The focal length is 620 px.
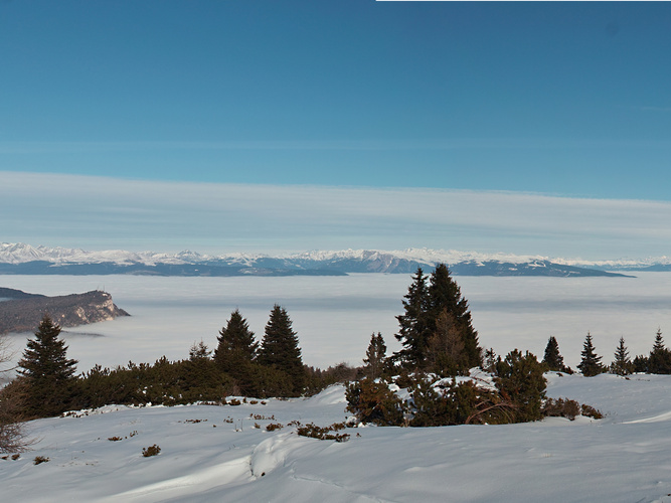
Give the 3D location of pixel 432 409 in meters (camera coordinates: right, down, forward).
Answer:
(1.65, 2.87, 11.86)

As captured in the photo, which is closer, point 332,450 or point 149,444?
point 332,450

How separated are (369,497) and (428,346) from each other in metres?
36.0

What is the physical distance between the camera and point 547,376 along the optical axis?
923 inches

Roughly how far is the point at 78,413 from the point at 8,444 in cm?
1014

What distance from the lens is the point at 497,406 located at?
39.6ft

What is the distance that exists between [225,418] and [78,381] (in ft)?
66.5

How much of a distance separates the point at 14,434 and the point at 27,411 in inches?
681

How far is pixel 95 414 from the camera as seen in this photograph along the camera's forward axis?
2202cm

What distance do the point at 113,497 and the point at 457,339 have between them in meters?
32.5

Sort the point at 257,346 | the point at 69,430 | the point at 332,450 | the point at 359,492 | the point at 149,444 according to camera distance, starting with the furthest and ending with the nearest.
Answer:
the point at 257,346 → the point at 69,430 → the point at 149,444 → the point at 332,450 → the point at 359,492

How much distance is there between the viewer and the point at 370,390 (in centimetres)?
1235

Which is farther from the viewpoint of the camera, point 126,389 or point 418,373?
point 126,389

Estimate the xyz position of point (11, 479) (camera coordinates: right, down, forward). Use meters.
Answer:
(-5.13, 3.67, 9.15)

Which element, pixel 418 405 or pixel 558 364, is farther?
pixel 558 364

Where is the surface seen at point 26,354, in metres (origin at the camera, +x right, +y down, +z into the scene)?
(-17.64, 6.00, 33.19)

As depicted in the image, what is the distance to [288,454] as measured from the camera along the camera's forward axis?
9081 mm

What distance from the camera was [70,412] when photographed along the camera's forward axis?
24923mm

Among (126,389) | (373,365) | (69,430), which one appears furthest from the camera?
(373,365)

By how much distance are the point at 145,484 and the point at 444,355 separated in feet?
58.5

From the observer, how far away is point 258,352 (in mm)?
54414

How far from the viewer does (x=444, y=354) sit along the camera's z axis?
25.8m

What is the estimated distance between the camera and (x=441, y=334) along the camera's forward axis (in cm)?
4043
